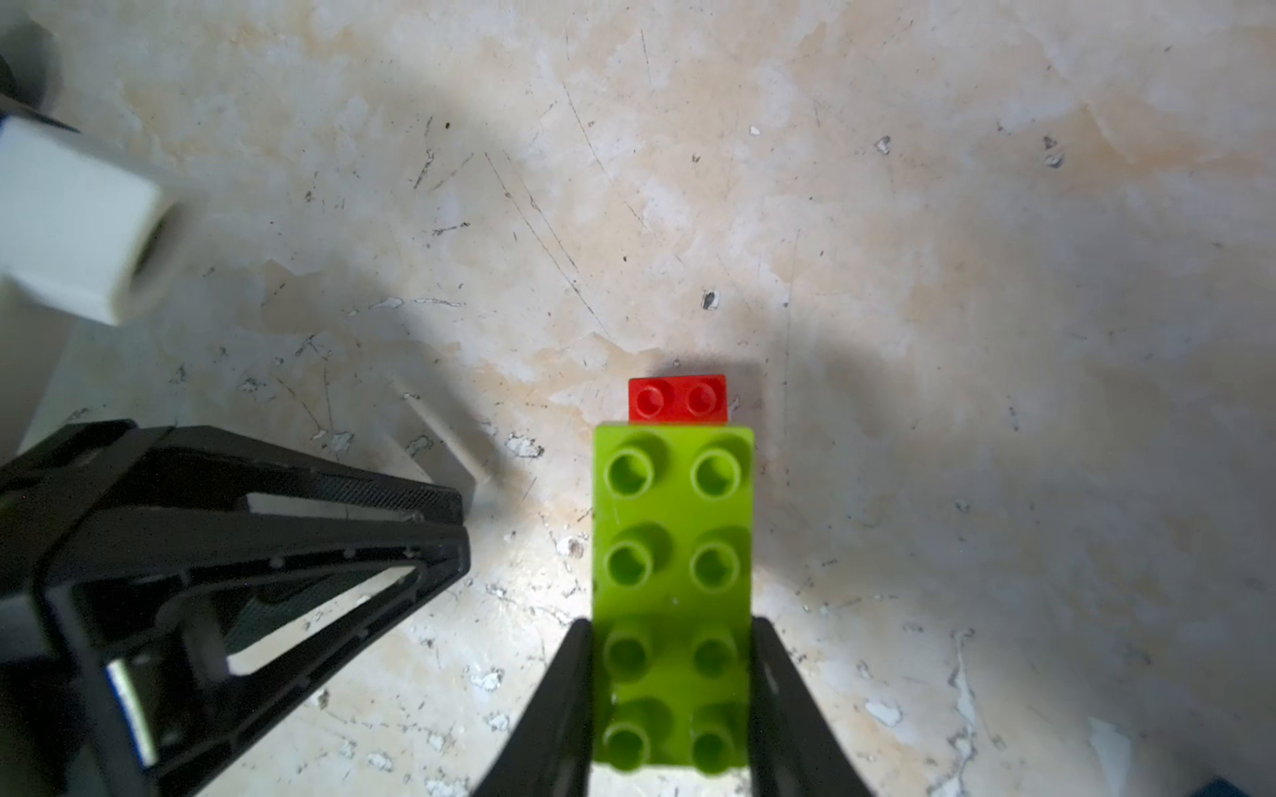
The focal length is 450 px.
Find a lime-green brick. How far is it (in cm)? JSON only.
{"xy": [670, 474], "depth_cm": 8.6}
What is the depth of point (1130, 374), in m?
0.141
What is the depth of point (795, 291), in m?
0.158
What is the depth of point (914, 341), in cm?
15.0
